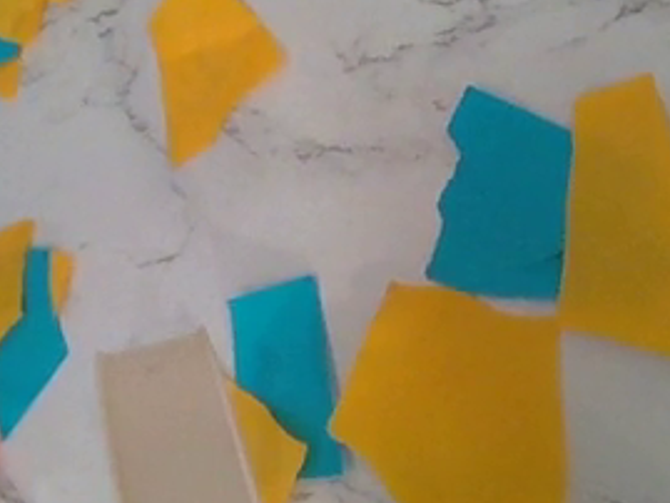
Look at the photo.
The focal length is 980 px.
point-to-point distance the spot at <85, 439>–the cream brush at <195, 496>: 19 cm
measured depth of the spot at <237, 312>: 29 cm
the cream brush at <195, 496> depth: 15 cm
camera depth of the spot at <85, 439>: 33 cm
the spot at <628, 292> depth estimate: 23 cm
camera range to the spot at <68, 407>: 34 cm
